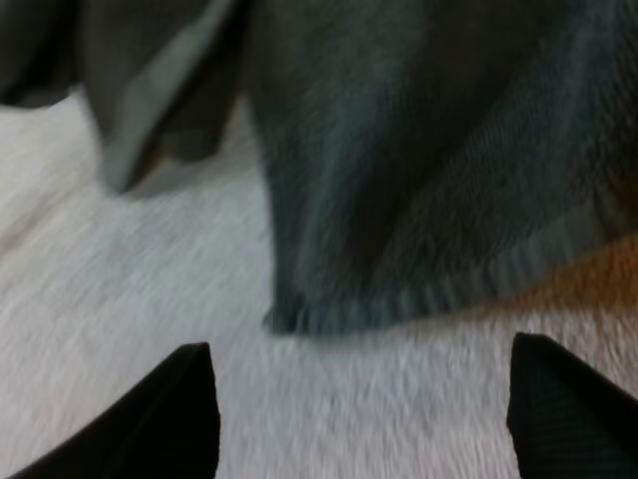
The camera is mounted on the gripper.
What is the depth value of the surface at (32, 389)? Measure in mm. Its depth is about 310 millimetres.
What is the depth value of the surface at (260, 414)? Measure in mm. Its depth is about 220 millimetres.
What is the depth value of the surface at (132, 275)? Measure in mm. Its depth is about 278 millimetres.
